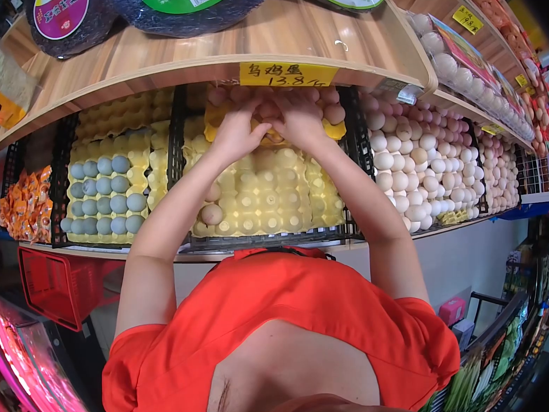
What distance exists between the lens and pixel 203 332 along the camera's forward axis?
0.178 metres

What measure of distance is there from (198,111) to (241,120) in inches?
9.87

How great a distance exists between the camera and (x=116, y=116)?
425mm

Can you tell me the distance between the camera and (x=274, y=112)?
36.0 cm

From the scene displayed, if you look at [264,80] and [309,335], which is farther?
[264,80]

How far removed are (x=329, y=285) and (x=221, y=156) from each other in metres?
0.228

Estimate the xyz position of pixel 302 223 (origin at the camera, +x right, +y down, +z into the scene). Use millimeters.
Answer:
(65, 40, 491)

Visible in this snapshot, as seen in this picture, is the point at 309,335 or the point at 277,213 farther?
the point at 277,213

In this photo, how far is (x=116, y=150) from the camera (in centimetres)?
42.9

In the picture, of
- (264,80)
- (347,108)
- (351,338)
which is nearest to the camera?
(351,338)

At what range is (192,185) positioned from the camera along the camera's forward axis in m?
0.292

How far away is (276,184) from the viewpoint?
50.0 centimetres

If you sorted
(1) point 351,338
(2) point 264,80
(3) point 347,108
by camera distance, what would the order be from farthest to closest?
1. (3) point 347,108
2. (2) point 264,80
3. (1) point 351,338

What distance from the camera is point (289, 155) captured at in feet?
1.543

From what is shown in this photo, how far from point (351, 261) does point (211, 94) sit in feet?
1.648

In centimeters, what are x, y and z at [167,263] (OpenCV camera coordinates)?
(-16.2, 9.0, 29.2)

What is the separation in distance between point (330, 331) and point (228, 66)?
0.285 m

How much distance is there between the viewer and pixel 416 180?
452mm

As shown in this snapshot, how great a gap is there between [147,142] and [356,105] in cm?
51.3

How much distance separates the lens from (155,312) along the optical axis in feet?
0.650

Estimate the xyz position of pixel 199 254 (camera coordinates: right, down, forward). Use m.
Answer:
(-0.179, 0.117, 0.486)

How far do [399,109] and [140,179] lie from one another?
2.297ft
